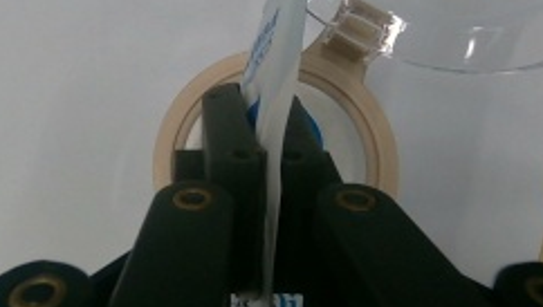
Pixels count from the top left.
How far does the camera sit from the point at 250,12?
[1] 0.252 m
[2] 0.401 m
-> [1]
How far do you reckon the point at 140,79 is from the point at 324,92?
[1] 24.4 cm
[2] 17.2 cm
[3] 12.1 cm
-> [3]
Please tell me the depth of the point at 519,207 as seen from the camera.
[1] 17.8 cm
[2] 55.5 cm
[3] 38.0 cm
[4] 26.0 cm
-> [4]
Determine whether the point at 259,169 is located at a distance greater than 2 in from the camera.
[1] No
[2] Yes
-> [2]
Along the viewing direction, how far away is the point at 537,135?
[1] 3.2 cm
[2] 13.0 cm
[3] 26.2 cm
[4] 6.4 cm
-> [3]
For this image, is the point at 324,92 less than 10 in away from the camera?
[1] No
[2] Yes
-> [2]
